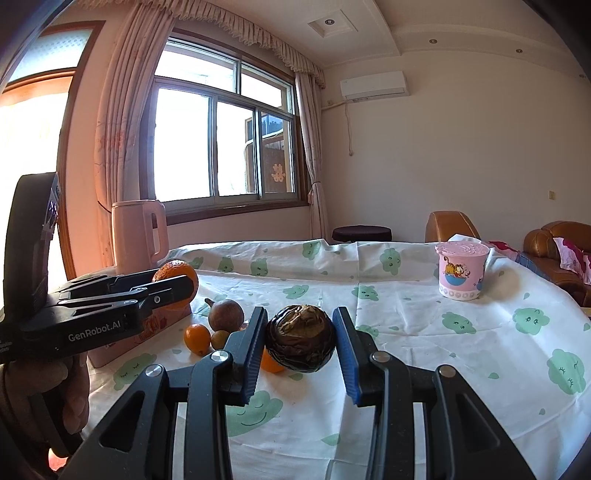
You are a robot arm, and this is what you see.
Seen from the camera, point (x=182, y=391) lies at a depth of 2.5 in.
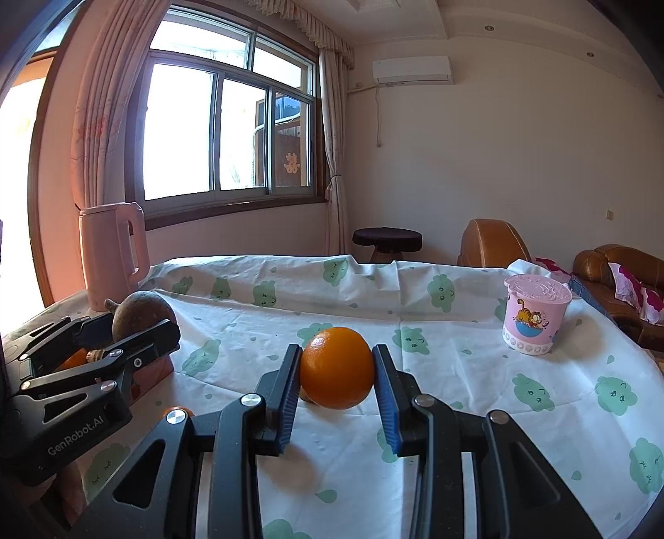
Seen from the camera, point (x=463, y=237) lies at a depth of 67.6 in.
